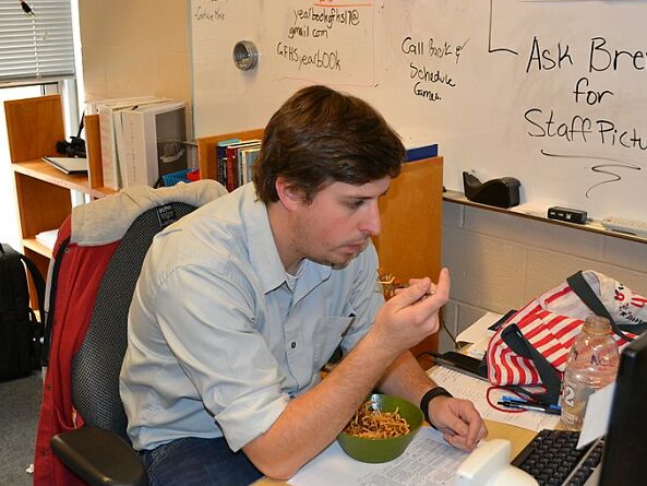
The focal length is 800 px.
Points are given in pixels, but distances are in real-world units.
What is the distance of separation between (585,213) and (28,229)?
8.35 feet

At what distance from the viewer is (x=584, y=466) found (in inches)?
47.8

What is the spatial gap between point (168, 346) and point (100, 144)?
177 cm

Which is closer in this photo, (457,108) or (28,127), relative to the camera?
(457,108)

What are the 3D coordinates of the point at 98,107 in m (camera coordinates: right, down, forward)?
(-0.83, -0.50, 2.93)

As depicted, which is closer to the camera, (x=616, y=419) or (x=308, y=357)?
(x=616, y=419)

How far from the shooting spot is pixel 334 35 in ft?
7.77

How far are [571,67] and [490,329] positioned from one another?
0.64 m

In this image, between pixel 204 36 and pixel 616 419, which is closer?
pixel 616 419

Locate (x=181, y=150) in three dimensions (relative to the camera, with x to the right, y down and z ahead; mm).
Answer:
(-529, -346, 2976)

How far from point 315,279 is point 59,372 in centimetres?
53

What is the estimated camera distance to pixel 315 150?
133 cm

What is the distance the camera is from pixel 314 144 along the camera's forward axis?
4.35ft

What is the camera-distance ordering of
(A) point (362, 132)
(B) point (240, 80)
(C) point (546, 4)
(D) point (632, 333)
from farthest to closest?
(B) point (240, 80), (C) point (546, 4), (D) point (632, 333), (A) point (362, 132)

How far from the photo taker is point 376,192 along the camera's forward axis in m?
1.37

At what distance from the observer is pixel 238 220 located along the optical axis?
143 cm

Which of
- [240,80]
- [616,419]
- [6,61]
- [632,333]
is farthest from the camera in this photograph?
[6,61]

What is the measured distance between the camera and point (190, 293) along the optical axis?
4.31 feet

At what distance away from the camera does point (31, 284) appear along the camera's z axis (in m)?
3.59

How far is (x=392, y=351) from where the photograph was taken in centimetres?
125

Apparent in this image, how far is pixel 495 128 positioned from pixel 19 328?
213 centimetres

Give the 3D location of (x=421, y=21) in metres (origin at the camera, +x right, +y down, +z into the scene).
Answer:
(0.26, -0.59, 2.15)

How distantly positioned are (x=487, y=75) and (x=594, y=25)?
0.30 metres
